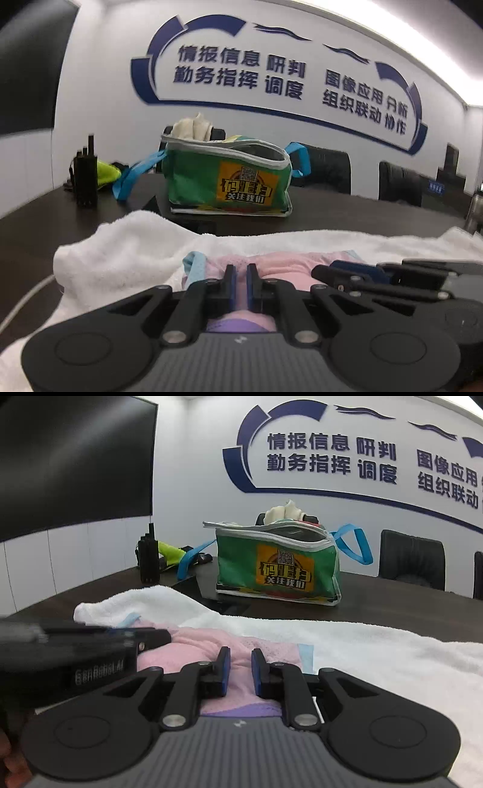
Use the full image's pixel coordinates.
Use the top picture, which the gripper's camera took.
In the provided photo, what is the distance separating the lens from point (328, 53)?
1931 mm

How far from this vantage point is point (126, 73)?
1.85m

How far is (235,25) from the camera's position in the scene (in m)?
1.77

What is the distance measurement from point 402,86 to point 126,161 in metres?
3.68

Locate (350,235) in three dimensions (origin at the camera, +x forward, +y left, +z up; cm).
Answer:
(45.0, -23.7, -3.8)

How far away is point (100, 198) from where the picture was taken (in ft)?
1.63

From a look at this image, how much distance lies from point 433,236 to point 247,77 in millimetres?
2211

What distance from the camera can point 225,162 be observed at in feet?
1.47

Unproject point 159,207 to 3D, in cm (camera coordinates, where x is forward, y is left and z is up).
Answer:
(49.0, 18.7, 2.5)

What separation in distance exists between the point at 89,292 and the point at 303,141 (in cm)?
248.9

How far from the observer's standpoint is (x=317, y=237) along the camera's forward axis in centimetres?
42.1

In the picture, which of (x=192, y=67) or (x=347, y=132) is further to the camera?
(x=347, y=132)

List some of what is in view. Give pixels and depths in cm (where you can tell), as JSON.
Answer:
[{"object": "white towel", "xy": [126, 250], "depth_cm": 22.5}, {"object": "dark table", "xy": [46, 217]}]

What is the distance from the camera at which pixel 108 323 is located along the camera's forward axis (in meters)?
0.06

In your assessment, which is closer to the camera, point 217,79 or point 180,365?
point 180,365

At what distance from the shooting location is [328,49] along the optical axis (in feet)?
6.27

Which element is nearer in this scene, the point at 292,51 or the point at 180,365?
the point at 180,365

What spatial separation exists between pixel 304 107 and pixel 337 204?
1.90 m
